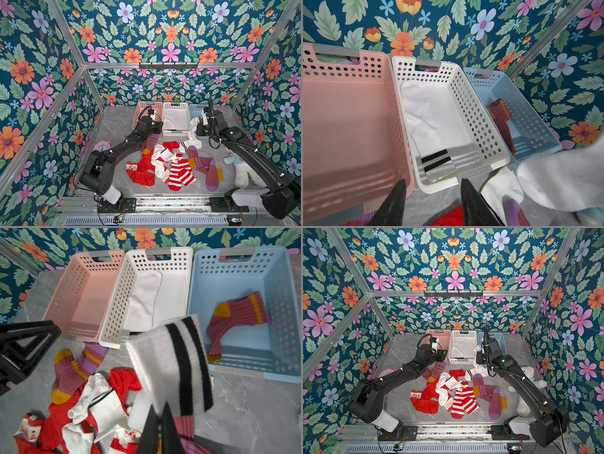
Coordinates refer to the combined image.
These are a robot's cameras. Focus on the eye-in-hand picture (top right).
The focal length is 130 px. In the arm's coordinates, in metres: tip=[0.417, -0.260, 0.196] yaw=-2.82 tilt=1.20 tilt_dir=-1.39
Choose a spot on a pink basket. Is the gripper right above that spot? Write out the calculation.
Pink basket: pixel (326, 65)
Spot straight below the gripper: (401, 210)
Gap right in the image ≈ -0.213 m
Gap up in the image ≈ 0.233 m
Image right, in the arm's axes = (cos(yaw), sin(yaw)) = (cos(-2.82), sin(-2.82)) = (-0.949, -0.316)
Image up, in the arm's axes = (-sin(yaw), cos(yaw)) = (0.316, -0.949)
Move = gap right × image right + gap up × image up = -0.213 × (-0.949, -0.316) + 0.233 × (0.316, -0.949) = (0.276, -0.154) m
Goal = tip + move = (0.417, -0.260) + (0.276, -0.154) = (0.693, -0.414) m
Distance to move = √(0.276² + (-0.154)²) = 0.316 m
Lined up (within 0.02 m)? 0.316 ≥ 0.02, so no
